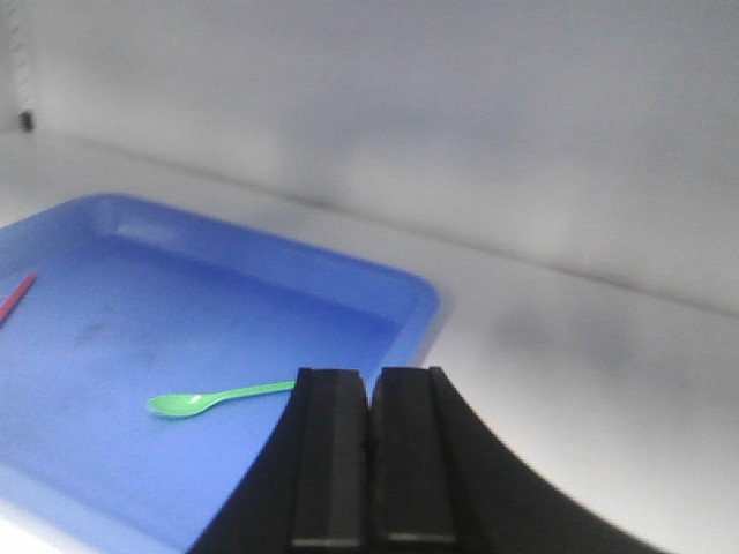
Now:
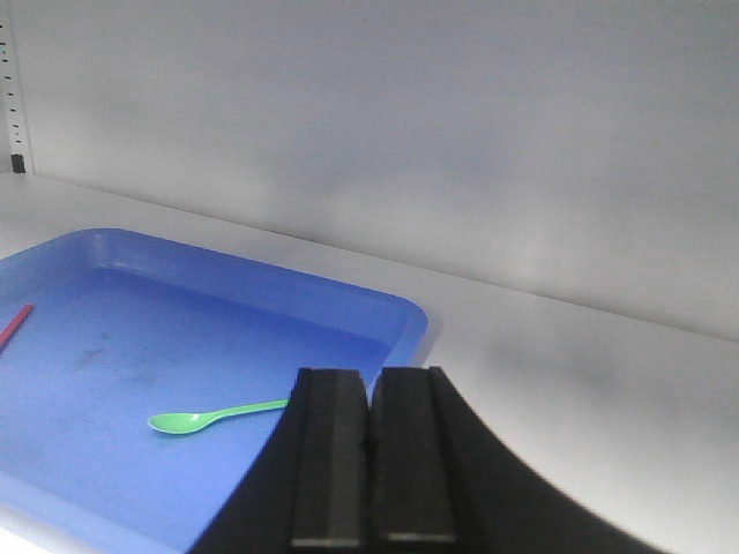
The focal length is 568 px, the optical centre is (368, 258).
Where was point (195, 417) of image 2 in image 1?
[196, 398]
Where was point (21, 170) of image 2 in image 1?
[31, 126]
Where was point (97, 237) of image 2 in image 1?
[103, 203]
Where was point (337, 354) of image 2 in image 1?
[344, 333]
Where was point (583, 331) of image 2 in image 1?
[602, 311]
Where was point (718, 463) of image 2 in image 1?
[738, 459]
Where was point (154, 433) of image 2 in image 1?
[153, 415]
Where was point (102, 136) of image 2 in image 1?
[108, 94]
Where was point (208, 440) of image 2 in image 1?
[208, 424]
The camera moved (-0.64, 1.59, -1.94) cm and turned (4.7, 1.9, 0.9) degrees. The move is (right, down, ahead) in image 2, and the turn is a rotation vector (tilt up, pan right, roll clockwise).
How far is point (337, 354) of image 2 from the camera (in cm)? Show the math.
Match in image 1: (344, 333)
Lens distortion: small
With the camera's turn undone = (344, 333) rotated by (-4.7, -1.9, -0.9) degrees = (326, 382)
Shift in y = 382 - 354 = 28 px
Pixels from centre = 382 - 258 = 124 px
Depth = (focal length × move down - pixels from centre × move ahead) / shift = (568 × 1.59 - 124 × (-1.94)) / 28 = (903.12 - (-240.56)) / 28 = 1143.68 / 28 = 40.8 cm
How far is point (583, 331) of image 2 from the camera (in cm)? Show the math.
Match in image 1: (602, 311)
Lens distortion: small
With the camera's turn undone = (602, 311) rotated by (-4.7, -1.9, -0.9) degrees = (584, 354)
Shift in y = 354 - 331 = 23 px
Pixels from centre = 354 - 258 = 96 px
Depth = (focal length × move down - pixels from centre × move ahead) / shift = (568 × 1.59 - 96 × (-1.94)) / 23 = (903.12 - (-186.24)) / 23 = 1089.36 / 23 = 47.4 cm
